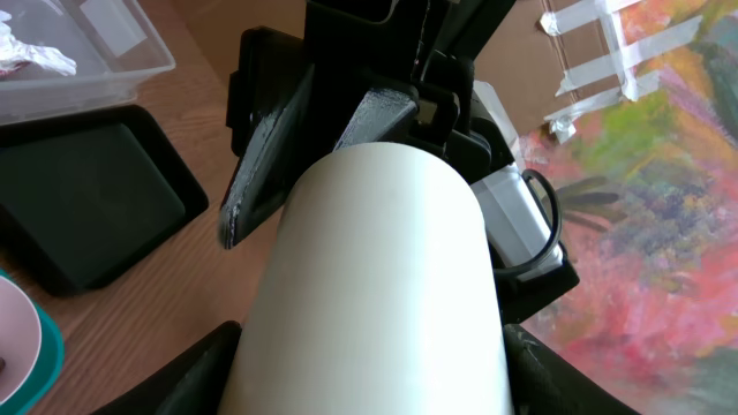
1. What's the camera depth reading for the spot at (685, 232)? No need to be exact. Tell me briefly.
40 inches from the camera.
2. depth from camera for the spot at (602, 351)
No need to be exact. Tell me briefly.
About 49 inches from the camera.
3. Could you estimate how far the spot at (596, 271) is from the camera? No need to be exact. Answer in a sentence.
The spot at (596, 271) sits about 44 inches away.
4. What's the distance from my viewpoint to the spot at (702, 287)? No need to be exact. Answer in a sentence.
It's roughly 43 inches from the lens.
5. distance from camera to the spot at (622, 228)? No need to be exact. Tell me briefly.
Roughly 41 inches.
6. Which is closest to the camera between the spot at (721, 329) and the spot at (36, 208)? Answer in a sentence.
The nearer one is the spot at (36, 208).
